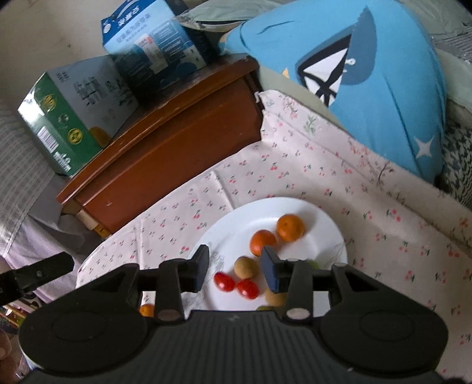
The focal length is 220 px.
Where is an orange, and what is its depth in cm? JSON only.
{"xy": [291, 227], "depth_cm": 23.9}
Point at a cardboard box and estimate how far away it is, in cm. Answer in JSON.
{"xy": [77, 105], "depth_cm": 30.4}
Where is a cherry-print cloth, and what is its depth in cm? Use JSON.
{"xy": [407, 235], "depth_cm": 17.2}
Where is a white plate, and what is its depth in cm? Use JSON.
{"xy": [227, 239], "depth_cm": 30.2}
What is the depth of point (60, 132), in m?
0.303
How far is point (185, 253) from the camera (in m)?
0.328
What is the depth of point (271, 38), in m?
0.220
